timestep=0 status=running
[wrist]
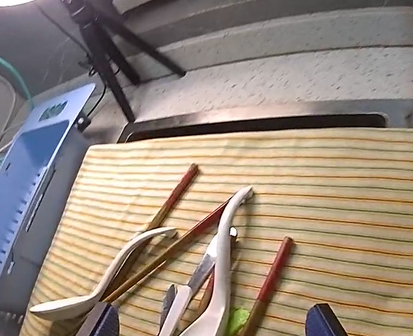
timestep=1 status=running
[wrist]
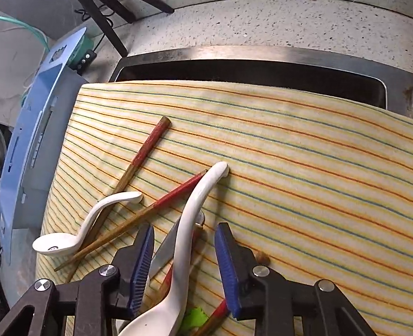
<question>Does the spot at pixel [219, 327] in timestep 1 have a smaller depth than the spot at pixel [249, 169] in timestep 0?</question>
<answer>Yes.</answer>
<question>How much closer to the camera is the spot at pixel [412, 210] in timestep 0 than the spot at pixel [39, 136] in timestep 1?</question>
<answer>3.6 cm.</answer>
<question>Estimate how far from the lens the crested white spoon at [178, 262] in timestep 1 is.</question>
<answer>Around 12.0 cm.</answer>
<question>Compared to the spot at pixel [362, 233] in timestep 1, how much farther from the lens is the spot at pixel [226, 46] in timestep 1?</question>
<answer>Around 11.9 cm.</answer>
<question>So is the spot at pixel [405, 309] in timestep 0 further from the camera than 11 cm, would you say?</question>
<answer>Yes.</answer>
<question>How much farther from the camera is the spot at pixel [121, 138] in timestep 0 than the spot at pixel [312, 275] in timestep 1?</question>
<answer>37.7 cm.</answer>
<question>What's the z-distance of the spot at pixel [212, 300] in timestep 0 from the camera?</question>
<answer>Around 22.1 cm.</answer>
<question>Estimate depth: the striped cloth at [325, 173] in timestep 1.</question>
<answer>Around 11.0 cm.</answer>
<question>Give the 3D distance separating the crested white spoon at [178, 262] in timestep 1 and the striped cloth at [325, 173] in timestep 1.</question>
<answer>Around 9.8 cm.</answer>
